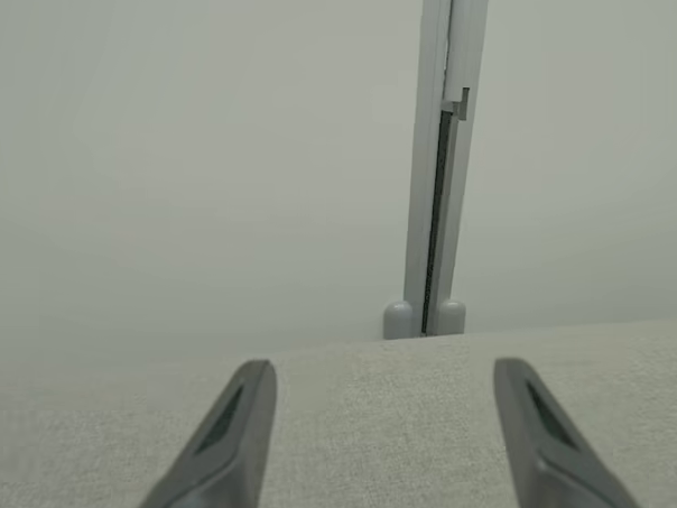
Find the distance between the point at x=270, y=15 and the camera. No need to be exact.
0.59 m
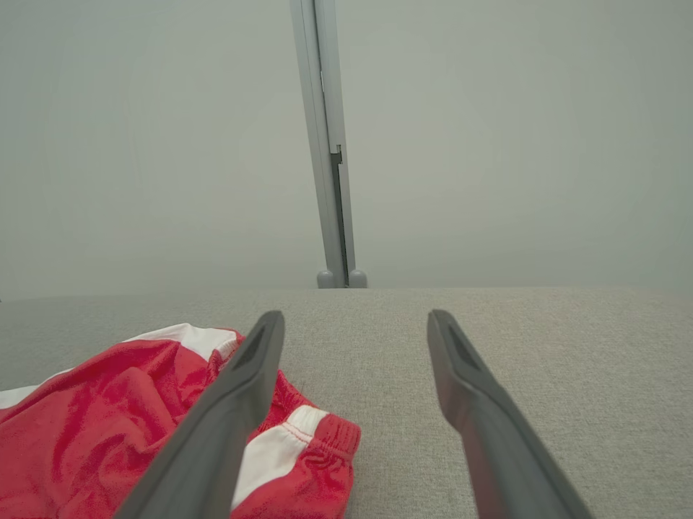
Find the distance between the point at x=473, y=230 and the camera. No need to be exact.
0.72 m
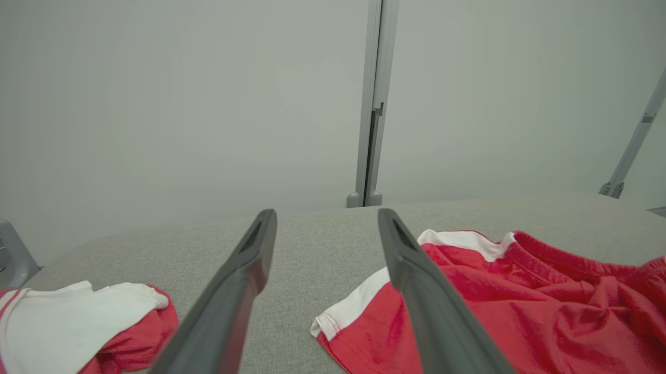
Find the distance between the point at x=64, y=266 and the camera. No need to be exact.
0.32 m
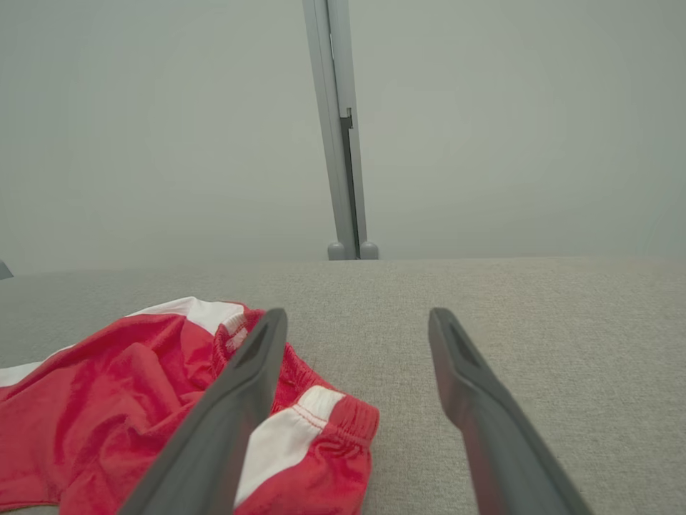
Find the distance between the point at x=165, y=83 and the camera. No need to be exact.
0.69 m
